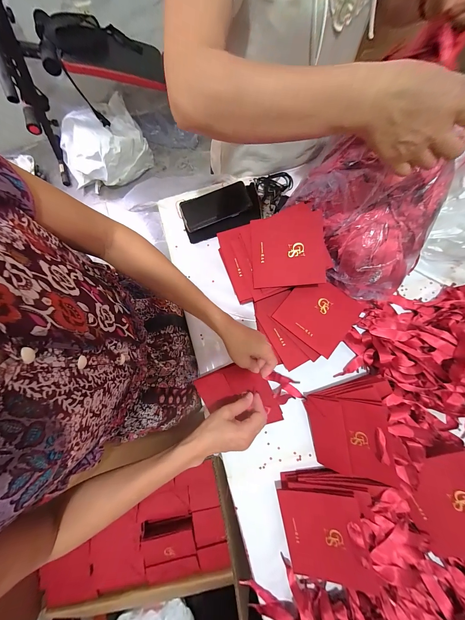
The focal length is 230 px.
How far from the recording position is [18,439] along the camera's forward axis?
0.558ft

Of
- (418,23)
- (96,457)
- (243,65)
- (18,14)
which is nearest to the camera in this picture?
(243,65)

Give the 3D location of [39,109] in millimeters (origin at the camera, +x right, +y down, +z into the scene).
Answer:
(-1061, -1107, 1259)

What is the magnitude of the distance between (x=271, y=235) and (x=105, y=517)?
0.524m

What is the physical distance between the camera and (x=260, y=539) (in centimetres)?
46.1

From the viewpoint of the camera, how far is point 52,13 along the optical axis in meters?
1.130

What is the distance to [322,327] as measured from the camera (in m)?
0.470

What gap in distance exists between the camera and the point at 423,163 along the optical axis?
275 mm

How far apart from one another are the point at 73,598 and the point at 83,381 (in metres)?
0.836

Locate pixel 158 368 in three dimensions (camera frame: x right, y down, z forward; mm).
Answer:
(-131, 103, 405)

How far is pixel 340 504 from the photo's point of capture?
39.0cm

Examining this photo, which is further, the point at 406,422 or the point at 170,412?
the point at 170,412

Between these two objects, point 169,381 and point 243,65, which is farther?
point 169,381

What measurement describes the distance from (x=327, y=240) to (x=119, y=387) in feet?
1.422

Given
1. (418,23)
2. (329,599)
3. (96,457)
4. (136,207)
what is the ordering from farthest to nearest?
(136,207) → (329,599) → (418,23) → (96,457)

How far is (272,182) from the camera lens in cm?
57.7

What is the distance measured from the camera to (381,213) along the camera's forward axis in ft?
1.327

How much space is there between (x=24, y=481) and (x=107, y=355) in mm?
114

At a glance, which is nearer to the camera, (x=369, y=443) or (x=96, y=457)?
(x=96, y=457)

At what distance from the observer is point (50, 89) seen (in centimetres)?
136.6

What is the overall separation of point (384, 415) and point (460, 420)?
0.789ft

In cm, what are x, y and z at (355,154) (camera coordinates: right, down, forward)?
(22.3, -28.3, 41.5)

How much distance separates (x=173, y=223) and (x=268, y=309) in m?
0.326
